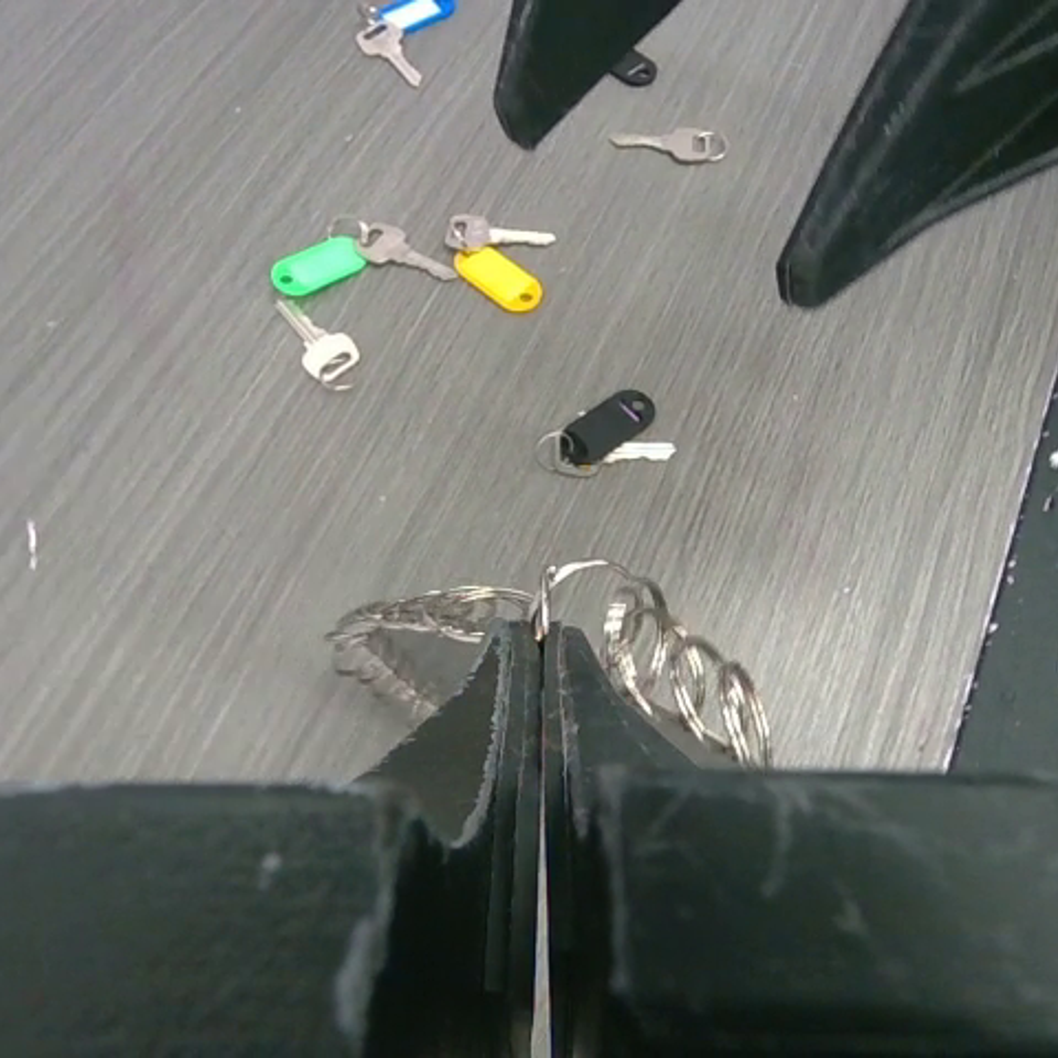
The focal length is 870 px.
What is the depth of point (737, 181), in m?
0.441
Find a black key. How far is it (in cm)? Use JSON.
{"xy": [605, 426], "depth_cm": 37.8}
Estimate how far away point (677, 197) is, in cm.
43.6
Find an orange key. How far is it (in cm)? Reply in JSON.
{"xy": [501, 274], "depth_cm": 40.9}
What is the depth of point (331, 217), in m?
0.427
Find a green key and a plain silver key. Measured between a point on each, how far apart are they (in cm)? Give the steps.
Green key: pixel (318, 265), depth ≈ 40.7 cm
Plain silver key: pixel (671, 144), depth ≈ 44.7 cm
Offset across the image ≈ 18.8 cm
Depth offset = 44.7 - 40.7 = 4.0 cm
Distance = √(offset across the image² + depth offset²) = √(18.8² + 4.0²) = 19.2 cm
